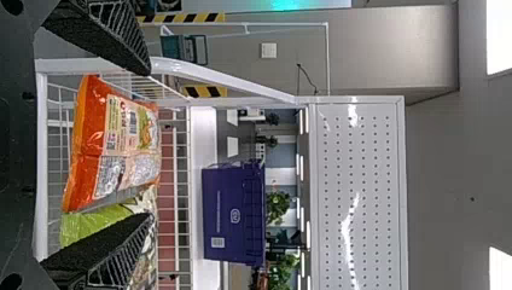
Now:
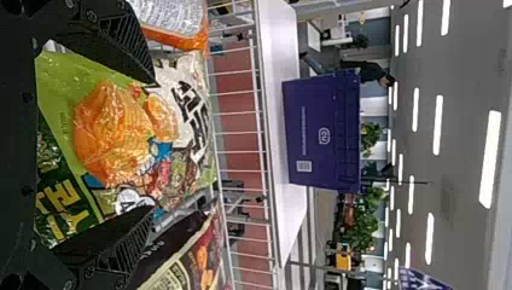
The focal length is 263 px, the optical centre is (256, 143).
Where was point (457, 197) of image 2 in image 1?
hidden
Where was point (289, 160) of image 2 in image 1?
[204, 237]
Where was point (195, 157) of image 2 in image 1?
[149, 256]
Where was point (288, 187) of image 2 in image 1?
[202, 265]
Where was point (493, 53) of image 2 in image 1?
hidden
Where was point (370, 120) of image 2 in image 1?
[281, 189]
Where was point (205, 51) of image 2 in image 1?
[156, 181]
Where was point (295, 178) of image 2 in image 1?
[209, 253]
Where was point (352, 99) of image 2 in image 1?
[256, 187]
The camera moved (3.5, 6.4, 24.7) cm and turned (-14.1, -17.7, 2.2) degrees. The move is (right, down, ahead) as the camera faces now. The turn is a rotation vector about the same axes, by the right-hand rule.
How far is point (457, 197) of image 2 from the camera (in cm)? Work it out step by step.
In image 1: hidden, so can't triangulate
Depth by eye ≈ 429.3 cm
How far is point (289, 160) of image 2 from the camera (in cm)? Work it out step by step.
In image 1: (204, 237)
Lens distortion: small
Corrected for the turn = (204, 237) rotated by (14.1, 17.7, -2.2) degrees = (289, 168)
Disparity in y = 168 − 160 = 8 px, too small to triangulate
Depth by eye ≈ 125.8 cm
